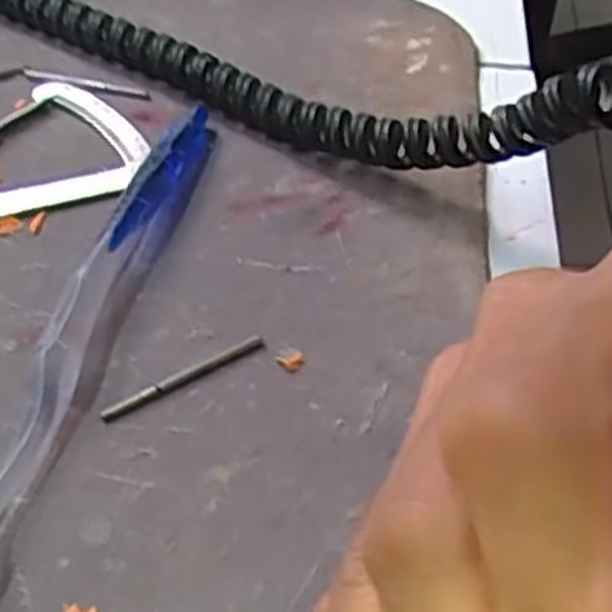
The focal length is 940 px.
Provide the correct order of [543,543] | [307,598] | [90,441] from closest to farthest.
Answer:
[543,543] < [307,598] < [90,441]

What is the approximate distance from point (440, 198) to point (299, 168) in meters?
0.043

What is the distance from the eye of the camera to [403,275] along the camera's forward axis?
253 mm

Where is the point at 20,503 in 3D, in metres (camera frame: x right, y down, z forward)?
(-0.062, 0.043, 0.201)

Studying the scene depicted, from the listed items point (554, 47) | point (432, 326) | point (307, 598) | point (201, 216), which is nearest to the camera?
point (307, 598)

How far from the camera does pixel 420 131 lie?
26.1cm

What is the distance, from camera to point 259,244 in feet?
0.851

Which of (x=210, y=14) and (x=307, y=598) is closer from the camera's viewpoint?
(x=307, y=598)

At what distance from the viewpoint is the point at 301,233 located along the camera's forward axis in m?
0.262

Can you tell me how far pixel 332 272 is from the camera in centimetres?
25.2

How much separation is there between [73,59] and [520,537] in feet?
0.875

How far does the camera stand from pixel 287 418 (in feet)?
0.719

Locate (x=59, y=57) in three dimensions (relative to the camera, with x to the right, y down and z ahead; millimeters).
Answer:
(-84, -85, 322)

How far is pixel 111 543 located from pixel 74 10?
0.200 meters

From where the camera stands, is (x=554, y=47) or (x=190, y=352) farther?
(x=554, y=47)

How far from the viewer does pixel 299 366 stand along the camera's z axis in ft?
0.754

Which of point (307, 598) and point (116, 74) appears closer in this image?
point (307, 598)

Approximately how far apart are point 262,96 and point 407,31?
0.078m

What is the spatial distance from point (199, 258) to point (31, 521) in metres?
0.088

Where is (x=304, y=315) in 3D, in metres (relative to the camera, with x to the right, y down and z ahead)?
(0.000, 0.002, 0.241)

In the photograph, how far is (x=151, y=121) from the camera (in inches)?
11.79

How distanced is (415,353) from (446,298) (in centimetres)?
2.1

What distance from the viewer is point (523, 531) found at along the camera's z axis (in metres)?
0.100
